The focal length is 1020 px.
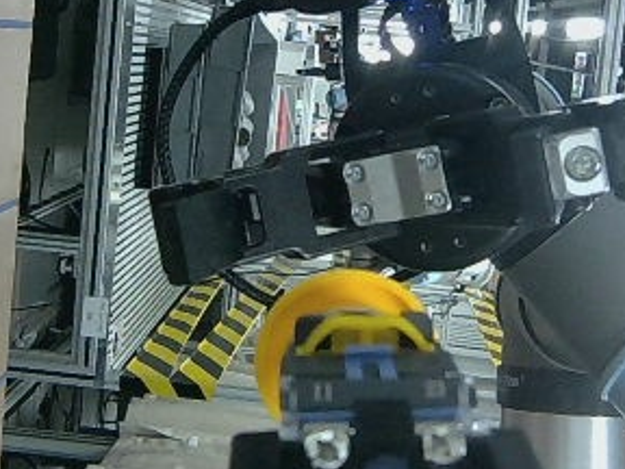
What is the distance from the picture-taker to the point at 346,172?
0.277 m

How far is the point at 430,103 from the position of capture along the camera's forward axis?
0.936 feet

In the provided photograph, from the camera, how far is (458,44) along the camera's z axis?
12.08 inches

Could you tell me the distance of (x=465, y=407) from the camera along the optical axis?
5.76 inches

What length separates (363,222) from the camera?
0.283 m

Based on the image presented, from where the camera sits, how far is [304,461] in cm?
14.3

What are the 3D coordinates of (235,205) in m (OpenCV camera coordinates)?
(-0.020, -0.008, 0.262)

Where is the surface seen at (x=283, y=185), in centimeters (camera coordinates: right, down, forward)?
(-0.8, -1.3, 27.4)

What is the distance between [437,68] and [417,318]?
13.8cm

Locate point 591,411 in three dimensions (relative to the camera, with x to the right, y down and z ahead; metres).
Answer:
(0.134, 0.085, 0.501)

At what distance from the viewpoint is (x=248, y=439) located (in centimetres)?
14.8

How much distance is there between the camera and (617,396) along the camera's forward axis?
1.450 feet

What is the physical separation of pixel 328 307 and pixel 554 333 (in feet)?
0.945

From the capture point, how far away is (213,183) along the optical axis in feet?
0.879
